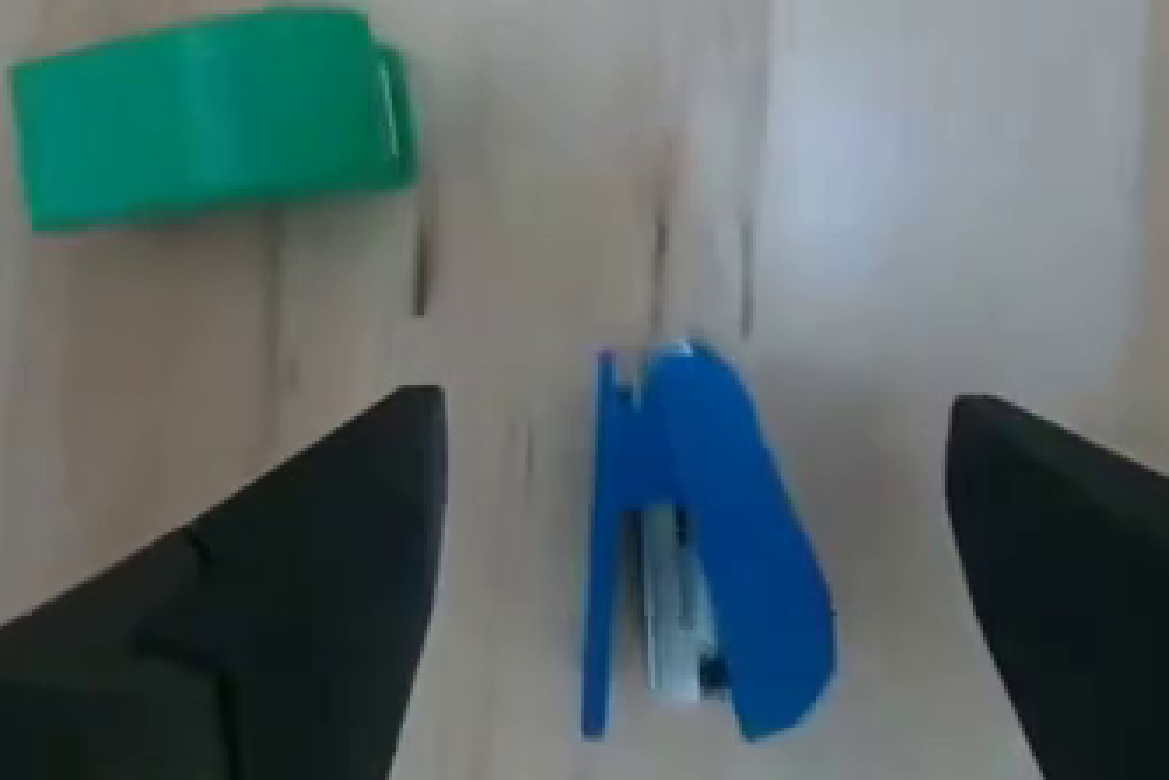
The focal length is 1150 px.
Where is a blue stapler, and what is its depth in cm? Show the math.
Position in the image: (687, 494)
Edge pixels: (708, 693), (715, 354)
Size in pixels = √((715 - 708)² + (693 - 354)²) = 339 px
Actual size ≈ 3.6 cm
Distance from the camera = focal length × actual size / size in pixels = 1150 × 3.6 / 339 = 12.2 cm
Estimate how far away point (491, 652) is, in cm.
12.8
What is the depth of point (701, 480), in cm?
11.5
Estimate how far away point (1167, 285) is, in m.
0.13
